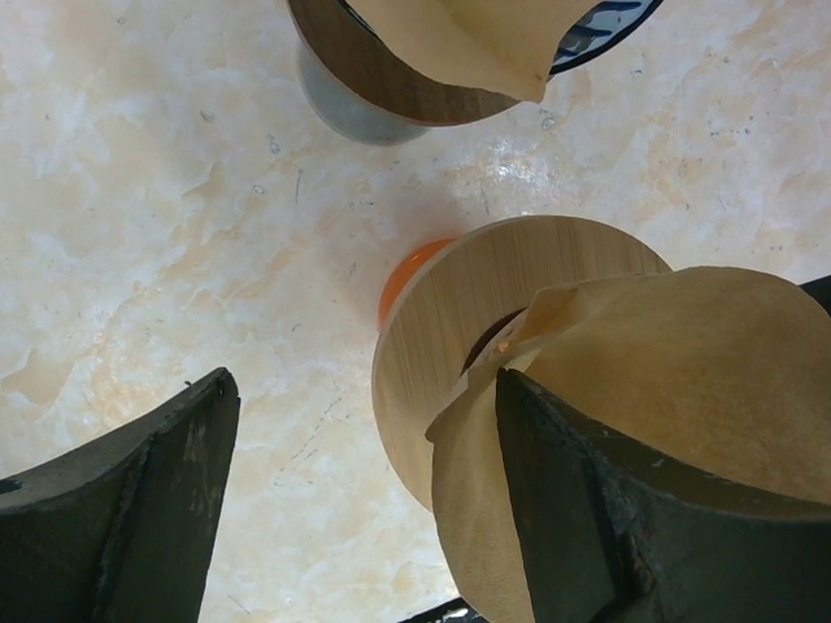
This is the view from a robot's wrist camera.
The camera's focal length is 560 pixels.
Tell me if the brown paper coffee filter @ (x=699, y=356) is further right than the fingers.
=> yes
